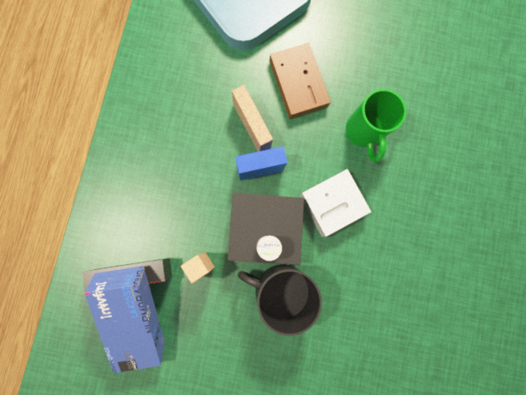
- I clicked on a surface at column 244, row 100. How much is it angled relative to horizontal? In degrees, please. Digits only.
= 0
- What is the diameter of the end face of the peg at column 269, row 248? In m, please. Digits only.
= 0.034
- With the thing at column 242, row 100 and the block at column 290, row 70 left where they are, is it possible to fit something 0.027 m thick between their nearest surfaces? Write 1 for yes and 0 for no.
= 1
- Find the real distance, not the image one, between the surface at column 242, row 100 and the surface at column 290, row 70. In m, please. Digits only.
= 0.113
